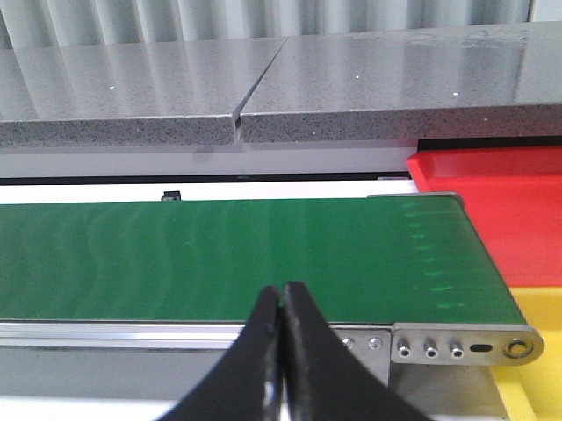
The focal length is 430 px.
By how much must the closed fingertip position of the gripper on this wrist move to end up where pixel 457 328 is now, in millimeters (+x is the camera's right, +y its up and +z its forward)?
(96, -39, 124)

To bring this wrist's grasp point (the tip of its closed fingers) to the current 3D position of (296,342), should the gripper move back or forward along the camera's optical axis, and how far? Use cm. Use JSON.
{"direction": "back", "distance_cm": 3.3}

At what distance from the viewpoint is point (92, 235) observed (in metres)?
0.349

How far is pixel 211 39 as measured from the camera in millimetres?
1110

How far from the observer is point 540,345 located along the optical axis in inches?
9.37

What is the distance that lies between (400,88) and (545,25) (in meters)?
0.627

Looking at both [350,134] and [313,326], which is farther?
[350,134]

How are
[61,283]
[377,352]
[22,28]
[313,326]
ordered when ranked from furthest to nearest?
[22,28], [61,283], [377,352], [313,326]

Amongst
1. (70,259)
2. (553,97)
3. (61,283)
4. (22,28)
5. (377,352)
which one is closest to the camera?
(377,352)

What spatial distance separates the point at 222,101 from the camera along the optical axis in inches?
22.73

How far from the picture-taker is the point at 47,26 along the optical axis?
1171mm

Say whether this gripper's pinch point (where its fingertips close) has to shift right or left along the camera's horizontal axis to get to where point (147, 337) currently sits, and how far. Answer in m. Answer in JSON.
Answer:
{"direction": "left", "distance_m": 0.083}

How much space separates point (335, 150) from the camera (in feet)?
1.790

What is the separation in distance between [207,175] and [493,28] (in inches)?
30.04

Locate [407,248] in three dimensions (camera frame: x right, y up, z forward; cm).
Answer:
(9.1, -3.4, 30.8)

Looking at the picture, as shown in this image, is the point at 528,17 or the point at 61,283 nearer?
the point at 61,283

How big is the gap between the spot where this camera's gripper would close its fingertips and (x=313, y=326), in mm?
28

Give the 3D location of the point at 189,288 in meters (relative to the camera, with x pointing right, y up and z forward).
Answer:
(-0.059, -0.058, 0.285)

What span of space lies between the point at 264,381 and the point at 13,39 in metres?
1.387

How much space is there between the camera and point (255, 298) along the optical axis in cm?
27.3

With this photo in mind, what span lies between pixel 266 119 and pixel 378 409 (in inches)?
18.89

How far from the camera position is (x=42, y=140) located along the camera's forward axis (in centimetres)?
57.0

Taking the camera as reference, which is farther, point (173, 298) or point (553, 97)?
point (553, 97)

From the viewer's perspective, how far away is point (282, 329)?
9.0cm

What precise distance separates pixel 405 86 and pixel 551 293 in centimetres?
34.9

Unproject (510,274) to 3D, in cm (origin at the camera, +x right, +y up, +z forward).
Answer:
(20.2, -6.5, 37.9)

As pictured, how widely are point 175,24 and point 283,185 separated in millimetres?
750
